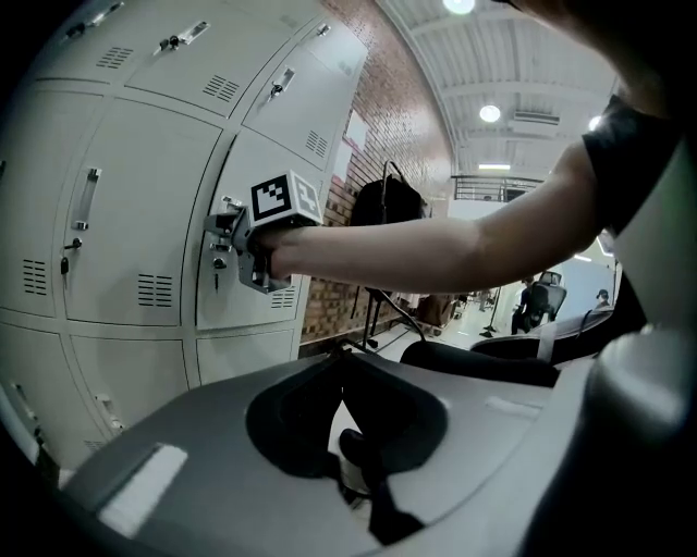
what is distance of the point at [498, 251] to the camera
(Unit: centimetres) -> 12.6 cm
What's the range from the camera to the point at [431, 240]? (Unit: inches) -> 5.9 in
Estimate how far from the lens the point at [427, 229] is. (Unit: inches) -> 6.1 in
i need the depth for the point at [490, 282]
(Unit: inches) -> 5.6 in
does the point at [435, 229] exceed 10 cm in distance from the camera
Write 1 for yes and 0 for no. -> 1
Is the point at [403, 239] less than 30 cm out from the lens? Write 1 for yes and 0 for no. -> 1
